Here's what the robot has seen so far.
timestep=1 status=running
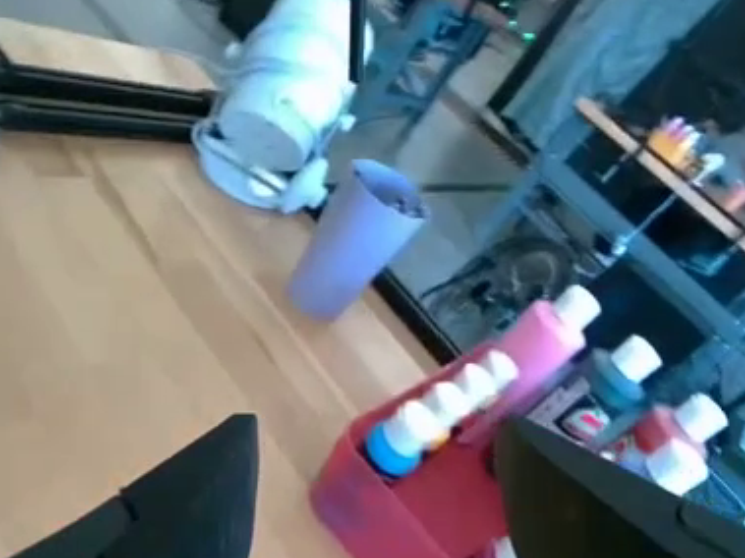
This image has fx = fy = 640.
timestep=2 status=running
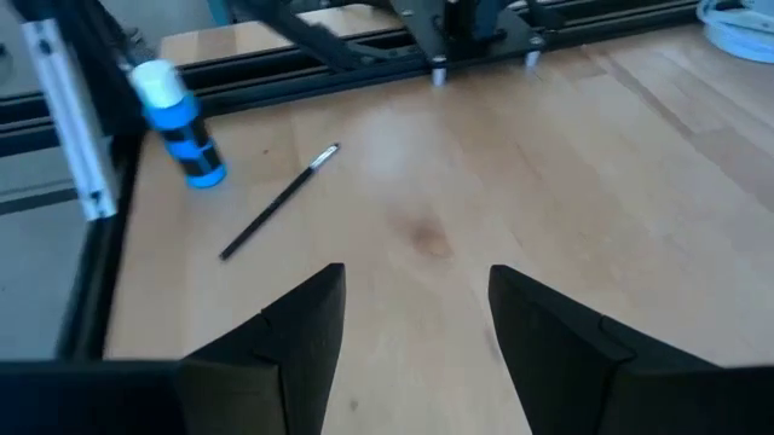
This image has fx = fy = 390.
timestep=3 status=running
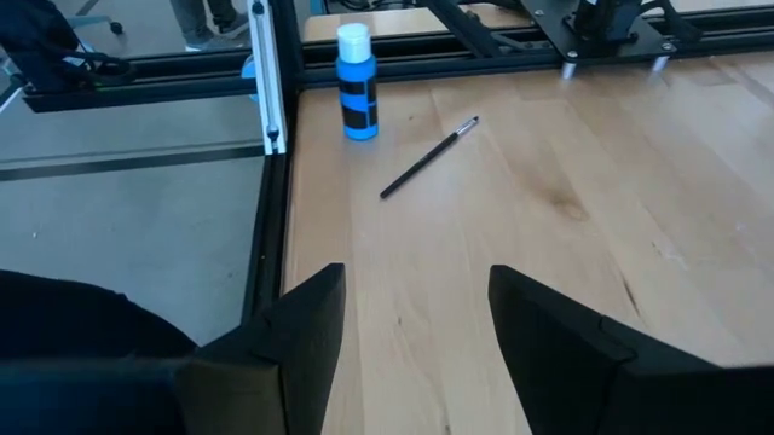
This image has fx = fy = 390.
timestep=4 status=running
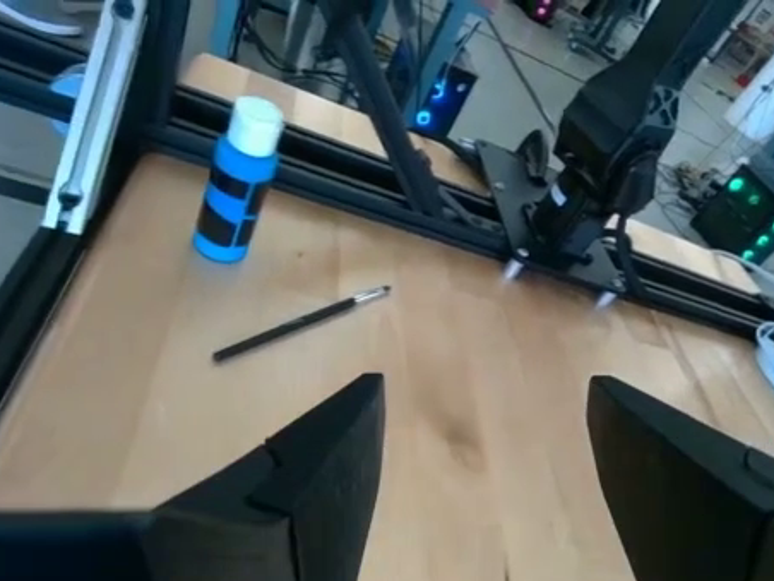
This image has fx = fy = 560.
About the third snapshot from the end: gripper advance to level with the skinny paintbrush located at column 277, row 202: 19.8 cm
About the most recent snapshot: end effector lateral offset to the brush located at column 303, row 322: Left by 9.4 cm
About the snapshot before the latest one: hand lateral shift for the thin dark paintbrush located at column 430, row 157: Right by 3.0 cm
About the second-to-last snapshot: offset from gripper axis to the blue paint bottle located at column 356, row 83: Left by 3.4 cm, then up by 4.3 cm
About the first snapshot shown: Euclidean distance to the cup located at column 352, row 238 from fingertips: 42.1 cm
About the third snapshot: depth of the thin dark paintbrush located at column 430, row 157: 35.5 cm
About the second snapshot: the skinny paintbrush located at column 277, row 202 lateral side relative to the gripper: Left
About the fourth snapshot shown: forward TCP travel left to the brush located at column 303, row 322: 21.7 cm
